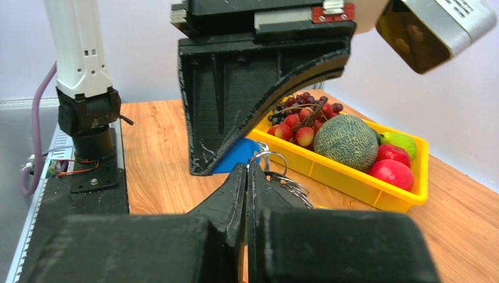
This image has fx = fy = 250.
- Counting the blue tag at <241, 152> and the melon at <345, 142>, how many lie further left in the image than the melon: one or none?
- One
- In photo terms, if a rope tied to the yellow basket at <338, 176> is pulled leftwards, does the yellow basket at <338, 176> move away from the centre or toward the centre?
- Toward the centre
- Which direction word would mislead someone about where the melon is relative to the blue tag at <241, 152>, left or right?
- Left
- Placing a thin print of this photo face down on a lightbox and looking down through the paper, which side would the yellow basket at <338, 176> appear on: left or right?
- Left
